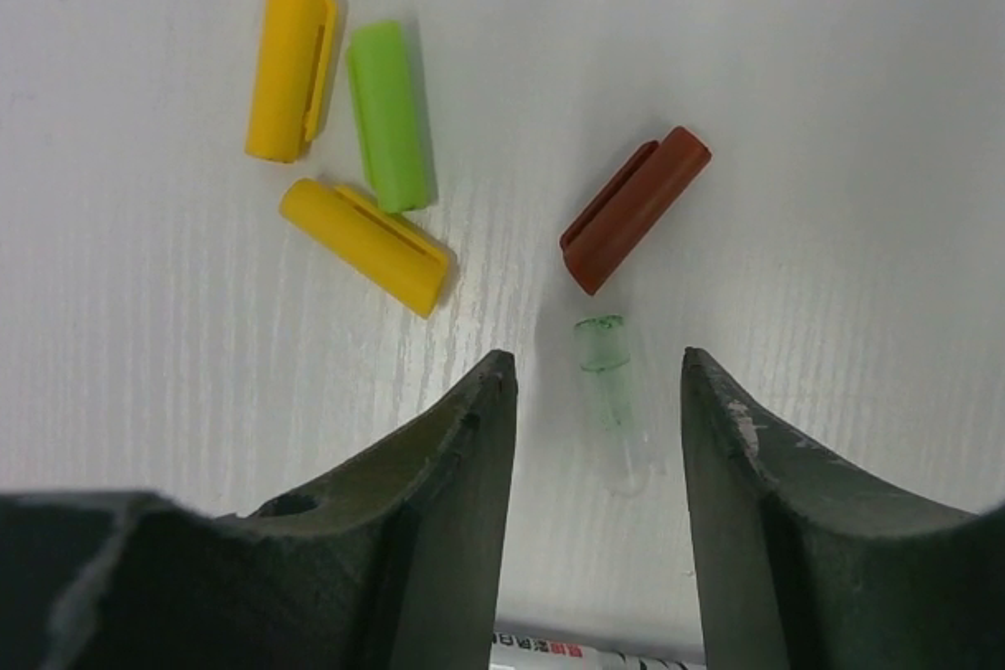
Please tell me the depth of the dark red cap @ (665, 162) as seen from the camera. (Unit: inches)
Around 6.2 inches.
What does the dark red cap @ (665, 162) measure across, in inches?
It measures about 0.6 inches.
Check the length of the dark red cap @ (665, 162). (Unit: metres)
I'd guess 0.040 metres.
